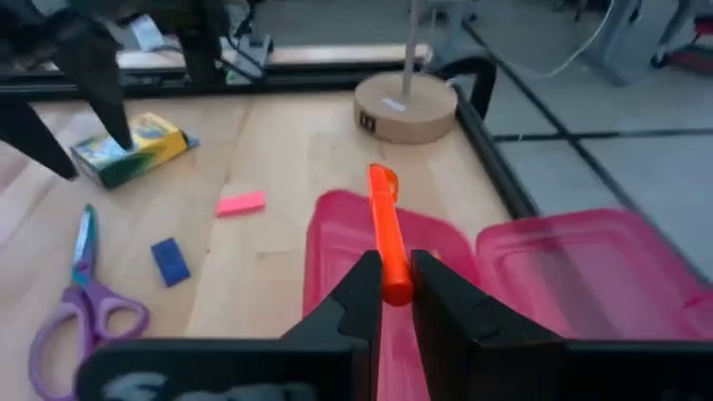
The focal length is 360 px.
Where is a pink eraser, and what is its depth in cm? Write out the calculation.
Location: (243, 204)
Opposite edges: (217, 209), (264, 200)
Size in pixels = sqrt((264 - 217)**2 + (209 - 200)**2) = 48 px
Actual size ~ 4.8 cm
Depth = focal length * actual size / size in pixels = 360 * 4.8 / 48 = 36.0 cm
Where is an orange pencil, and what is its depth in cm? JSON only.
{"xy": [397, 287], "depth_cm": 9.5}
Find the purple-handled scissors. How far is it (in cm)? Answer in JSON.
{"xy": [90, 302], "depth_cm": 28.4}
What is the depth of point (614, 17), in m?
2.618
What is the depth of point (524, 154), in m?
1.829
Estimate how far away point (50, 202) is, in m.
0.377
